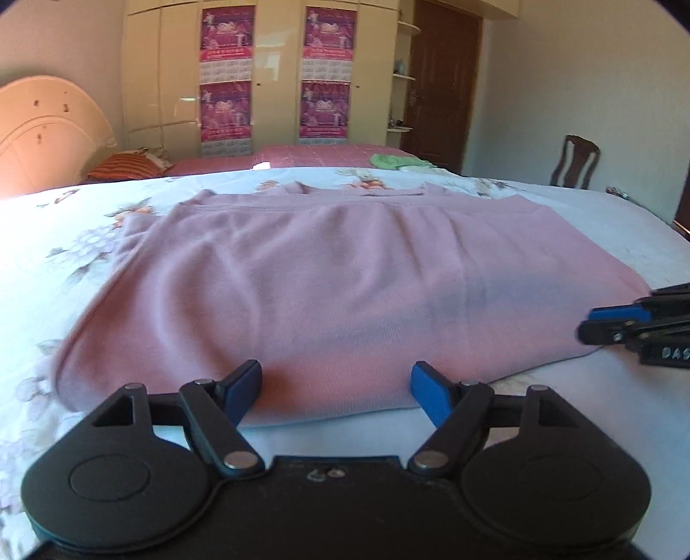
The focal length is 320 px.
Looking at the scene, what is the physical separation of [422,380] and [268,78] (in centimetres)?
252.0

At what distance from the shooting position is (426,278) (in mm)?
221

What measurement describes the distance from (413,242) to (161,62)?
2.509 m

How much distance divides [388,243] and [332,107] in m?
2.443

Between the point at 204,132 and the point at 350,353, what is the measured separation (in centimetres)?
248.2

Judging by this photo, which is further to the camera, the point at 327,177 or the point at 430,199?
the point at 327,177

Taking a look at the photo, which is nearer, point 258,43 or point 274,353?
point 274,353

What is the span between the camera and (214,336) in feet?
0.570

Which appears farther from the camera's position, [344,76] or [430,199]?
[344,76]

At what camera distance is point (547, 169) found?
7.506 feet

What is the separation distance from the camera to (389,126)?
2.597 m

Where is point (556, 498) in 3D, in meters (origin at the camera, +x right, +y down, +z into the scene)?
(0.042, 0.040, 0.042)

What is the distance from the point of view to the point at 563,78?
174.1 centimetres

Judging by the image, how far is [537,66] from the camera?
6.408 feet

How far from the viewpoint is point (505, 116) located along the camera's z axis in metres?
2.594

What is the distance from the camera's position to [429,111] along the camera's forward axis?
284.9cm

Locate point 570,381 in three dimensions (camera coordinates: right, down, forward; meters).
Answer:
(0.146, 0.056, 0.158)

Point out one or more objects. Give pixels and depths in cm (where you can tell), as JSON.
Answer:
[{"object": "pink knitted sweater", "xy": [345, 276], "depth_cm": 22.7}, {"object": "dark door", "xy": [444, 86], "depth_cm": 271.5}, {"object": "pink cover", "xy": [319, 153], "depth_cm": 168.2}, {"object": "flowered bedsheet", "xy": [56, 241]}, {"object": "chair", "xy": [580, 162], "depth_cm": 188.0}]
